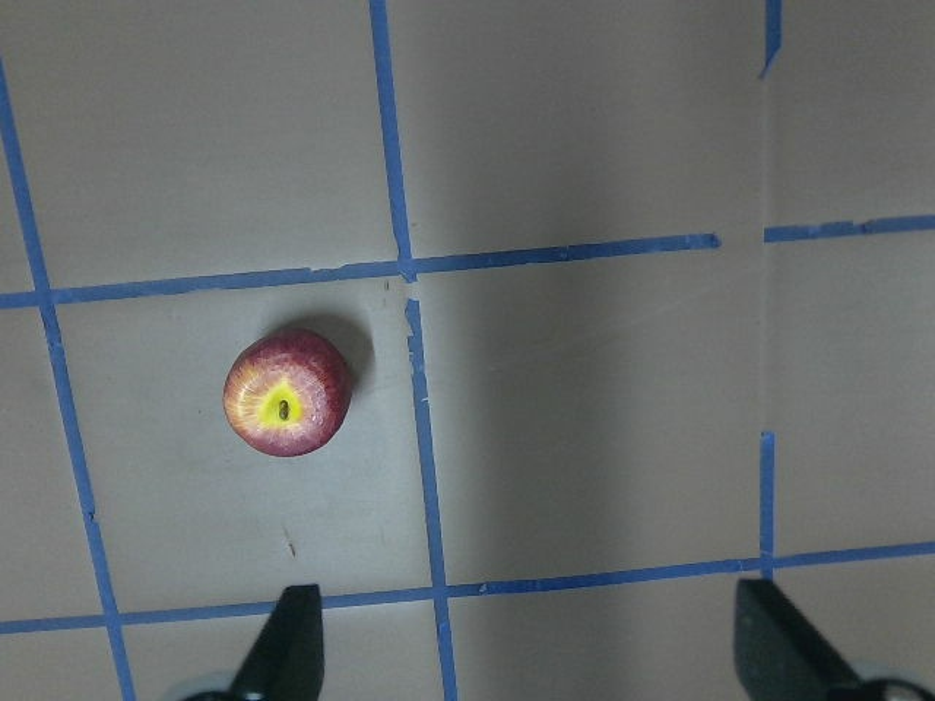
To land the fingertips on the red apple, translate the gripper 12.2 cm left, 1.1 cm up and 23.6 cm forward.
